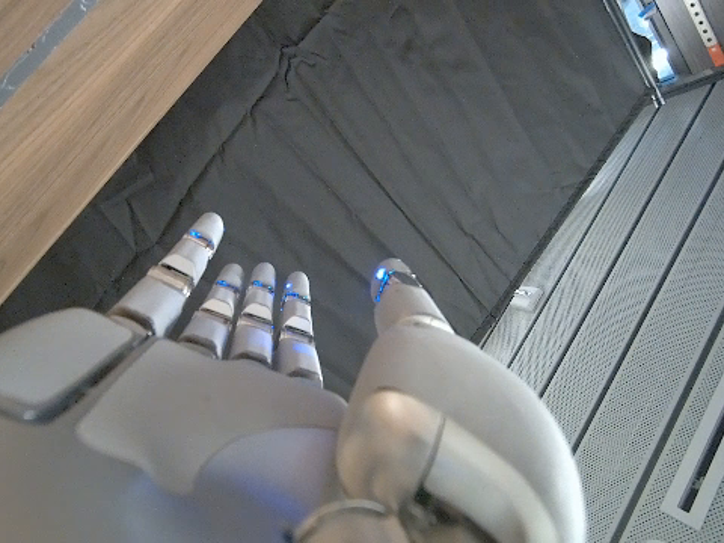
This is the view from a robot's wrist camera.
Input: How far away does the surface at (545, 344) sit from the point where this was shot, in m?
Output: 1.654 m
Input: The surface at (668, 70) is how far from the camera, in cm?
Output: 195.2 cm
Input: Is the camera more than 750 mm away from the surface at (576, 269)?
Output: yes
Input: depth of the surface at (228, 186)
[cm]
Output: 58.6 cm
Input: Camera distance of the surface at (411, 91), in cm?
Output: 78.8 cm
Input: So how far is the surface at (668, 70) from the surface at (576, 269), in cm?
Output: 106.7 cm
